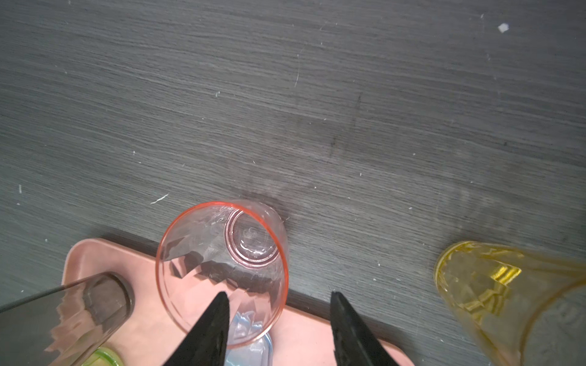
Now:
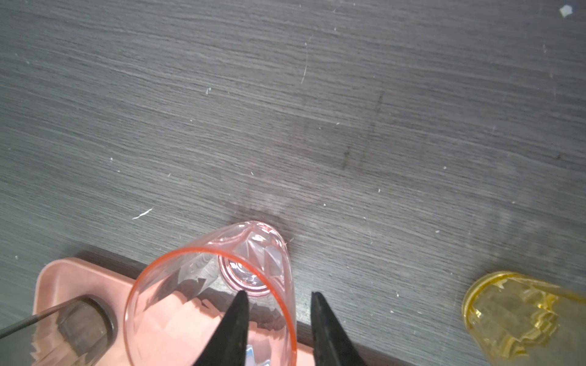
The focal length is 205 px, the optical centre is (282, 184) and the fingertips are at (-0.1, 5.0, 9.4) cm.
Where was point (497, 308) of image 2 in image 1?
[465, 274]
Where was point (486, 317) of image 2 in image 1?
[457, 281]
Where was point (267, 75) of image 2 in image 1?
[266, 80]
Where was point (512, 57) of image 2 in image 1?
[463, 64]
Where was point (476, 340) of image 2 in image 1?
[447, 302]
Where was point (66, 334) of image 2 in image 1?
[88, 303]
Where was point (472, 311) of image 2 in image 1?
[442, 276]
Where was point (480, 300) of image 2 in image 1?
[450, 267]
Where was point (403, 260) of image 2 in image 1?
[383, 233]
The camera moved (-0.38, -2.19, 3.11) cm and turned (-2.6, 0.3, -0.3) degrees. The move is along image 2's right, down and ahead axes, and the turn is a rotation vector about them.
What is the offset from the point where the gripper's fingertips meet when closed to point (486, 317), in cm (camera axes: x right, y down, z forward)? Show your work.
Same point in image 1: (457, 281)
Lens distortion: small
With the camera's turn undone = (457, 281) rotated by (2.6, -0.3, 0.3) degrees = (451, 270)
Shift in y = 270 − 317 = -47 px
Pixels from centre = 270 − 184 = 86 px
Depth = (focal length × move down − pixels from centre × move ahead) / shift = (205 × (-2.19) − 86 × 3.11) / (-47) = (-448.95 − 267.46) / (-47) = -716.41 / (-47) = 15.2 cm
Right of the camera ≈ 15.2 cm
Down from the camera ≈ 9.3 cm
Offset = (right, down, depth) − fingertips = (15.2, 9.3, 15.2) − (-0.1, 5.0, 9.4) = (15.3, 4.3, 5.8) cm
Is that point where the fingertips would close? no
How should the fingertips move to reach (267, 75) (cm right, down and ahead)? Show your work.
Same point in image 1: (266, 80)
Lens distortion: small
With the camera's turn undone = (266, 80) rotated by (2.6, -0.3, 0.3) degrees = (265, 68)
Shift in y = 68 − 75 = -7 px, too small to triangulate
Depth by eye ≈ 16.9 cm
Right of the camera ≈ -1.2 cm
Down from the camera ≈ -8.4 cm
Offset = (right, down, depth) − fingertips = (-1.2, -8.4, 16.9) − (-0.1, 5.0, 9.4) = (-1.1, -13.4, 7.5) cm
Is that point where the fingertips would close? no
